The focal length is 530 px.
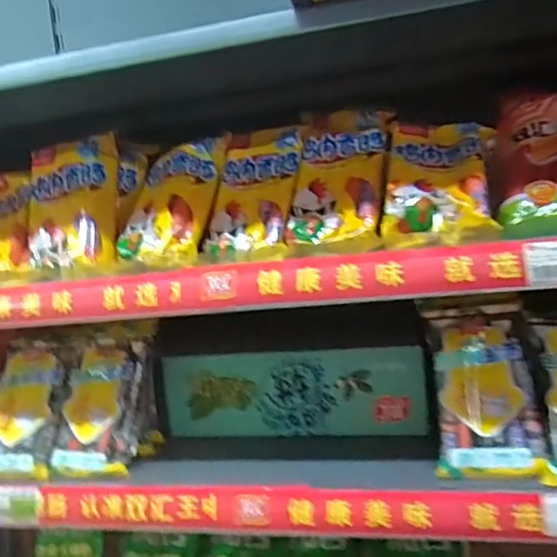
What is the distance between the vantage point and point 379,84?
0.922 meters

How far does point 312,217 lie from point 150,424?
35.9 cm

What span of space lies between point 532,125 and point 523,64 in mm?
373

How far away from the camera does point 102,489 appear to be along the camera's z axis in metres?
0.621

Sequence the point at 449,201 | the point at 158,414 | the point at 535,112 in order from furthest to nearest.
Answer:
the point at 158,414
the point at 535,112
the point at 449,201

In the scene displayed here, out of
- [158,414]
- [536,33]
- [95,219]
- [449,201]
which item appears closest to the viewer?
[449,201]

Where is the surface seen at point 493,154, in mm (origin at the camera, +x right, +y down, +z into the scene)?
(267, -154, 656)

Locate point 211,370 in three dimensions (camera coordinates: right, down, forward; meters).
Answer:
(-0.092, 0.125, 0.723)

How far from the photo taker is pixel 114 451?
0.645 meters

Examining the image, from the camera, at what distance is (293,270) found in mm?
537

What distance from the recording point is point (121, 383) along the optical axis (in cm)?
66.8

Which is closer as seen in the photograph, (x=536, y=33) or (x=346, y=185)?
(x=346, y=185)

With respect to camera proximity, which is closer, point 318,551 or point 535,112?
point 535,112

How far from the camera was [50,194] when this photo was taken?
680 millimetres

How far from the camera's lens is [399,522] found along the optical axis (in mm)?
535

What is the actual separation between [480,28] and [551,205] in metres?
0.500

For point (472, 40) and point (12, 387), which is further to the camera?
point (472, 40)

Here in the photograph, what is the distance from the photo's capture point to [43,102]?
36.01 inches

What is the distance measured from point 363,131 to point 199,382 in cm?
39.2

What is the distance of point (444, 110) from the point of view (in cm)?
100.7

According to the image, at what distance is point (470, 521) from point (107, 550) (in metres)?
0.490

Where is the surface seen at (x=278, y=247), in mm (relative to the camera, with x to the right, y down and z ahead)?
(0, -35, 609)

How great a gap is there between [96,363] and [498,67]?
801mm
